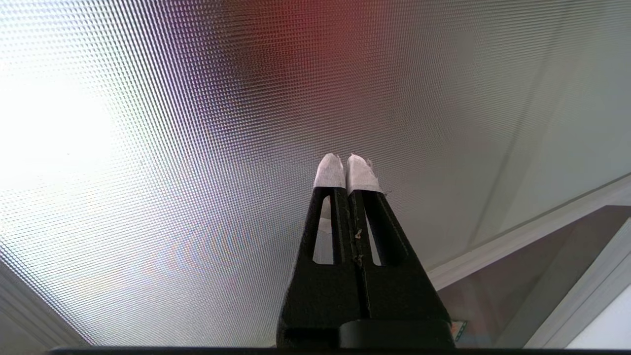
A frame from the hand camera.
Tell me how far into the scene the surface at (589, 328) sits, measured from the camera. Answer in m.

about 0.525 metres

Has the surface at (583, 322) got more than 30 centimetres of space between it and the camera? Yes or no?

yes

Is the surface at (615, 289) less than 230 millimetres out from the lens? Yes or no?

no

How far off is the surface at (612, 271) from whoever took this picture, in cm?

about 45.4 centimetres

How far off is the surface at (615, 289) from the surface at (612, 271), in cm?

about 3.9 centimetres

